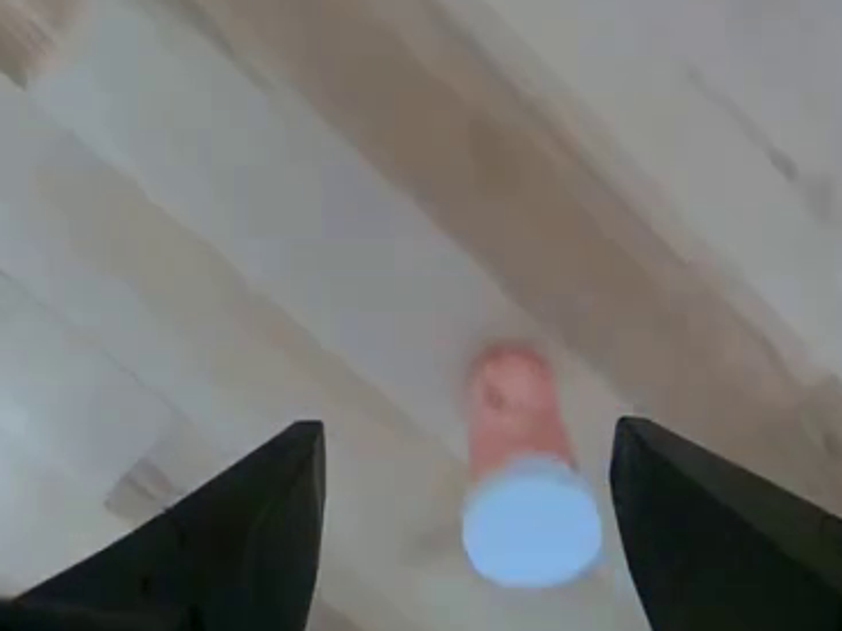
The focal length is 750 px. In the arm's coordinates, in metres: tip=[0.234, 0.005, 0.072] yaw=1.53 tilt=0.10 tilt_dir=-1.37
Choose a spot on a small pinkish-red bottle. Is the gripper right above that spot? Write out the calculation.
Small pinkish-red bottle: at (521, 466)
Where the gripper would land: (477, 273)
Error right in the picture ≈ 0.010 m
Error up in the picture ≈ -0.021 m
Picture right, in the arm's axes = (cos(yaw), sin(yaw)) = (cos(1.53), sin(1.53)) = (0.041, 0.999)
Picture up, in the arm's axes = (-sin(yaw), cos(yaw)) = (-0.999, 0.041)
Move = error right · picture right + error up · picture up = 0.010 · (0.041, 0.999) + (-0.021) · (-0.999, 0.041) = (0.021, 0.009) m
Target = tip + move = (0.234, 0.005) + (0.021, 0.009) = (0.255, 0.014) m
Length of the move = √(0.021² + 0.009²) = 0.023 m
Lined up (within 0.02 m)? 0.023 ≥ 0.02, so no
